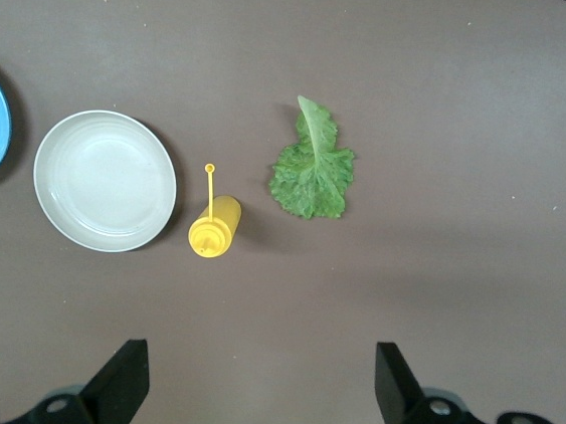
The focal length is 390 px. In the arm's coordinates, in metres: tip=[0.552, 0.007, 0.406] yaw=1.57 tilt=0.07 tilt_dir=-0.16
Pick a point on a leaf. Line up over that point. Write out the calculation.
Leaf: at (310, 183)
Spot straight below the gripper: (283, 200)
Error right in the picture ≈ 0.038 m
Error up in the picture ≈ 0.026 m
Picture right, in the arm's axes = (cos(yaw), sin(yaw)) = (cos(1.57), sin(1.57)) = (0.001, 1.000)
Picture up, in the arm's axes = (-sin(yaw), cos(yaw)) = (-1.000, 0.001)
Move = error right × picture right + error up × picture up = 0.038 × (0.001, 1.000) + 0.026 × (-1.000, 0.001) = (-0.026, 0.038) m
Target = tip + move = (0.552, 0.007) + (-0.026, 0.038) = (0.526, 0.045) m
Distance to move = √((-0.026)² + 0.038²) = 0.046 m
Lined up to begin with (within 0.02 m)? 0.046 ≥ 0.02, so no
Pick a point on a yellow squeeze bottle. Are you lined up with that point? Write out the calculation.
Yellow squeeze bottle: at (211, 233)
Spot straight below the gripper: (283, 200)
Error right in the picture ≈ -0.075 m
Error up in the picture ≈ -0.012 m
Picture right, in the arm's axes = (cos(yaw), sin(yaw)) = (cos(1.57), sin(1.57)) = (0.001, 1.000)
Picture up, in the arm's axes = (-sin(yaw), cos(yaw)) = (-1.000, 0.001)
Move = error right × picture right + error up × picture up = -0.075 × (0.001, 1.000) + (-0.012) × (-1.000, 0.001) = (0.012, -0.075) m
Target = tip + move = (0.552, 0.007) + (0.012, -0.075) = (0.564, -0.068) m
Distance to move = √(0.012² + (-0.075)²) = 0.076 m
Lined up (within 0.02 m)? 0.076 ≥ 0.02, so no
